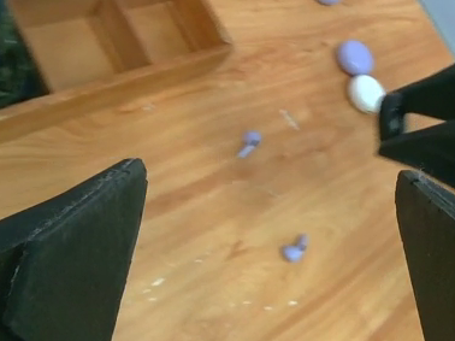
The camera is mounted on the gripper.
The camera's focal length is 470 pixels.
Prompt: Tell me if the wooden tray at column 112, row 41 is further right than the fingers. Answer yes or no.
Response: No.

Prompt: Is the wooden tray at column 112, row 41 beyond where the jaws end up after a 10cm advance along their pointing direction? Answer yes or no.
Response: Yes.

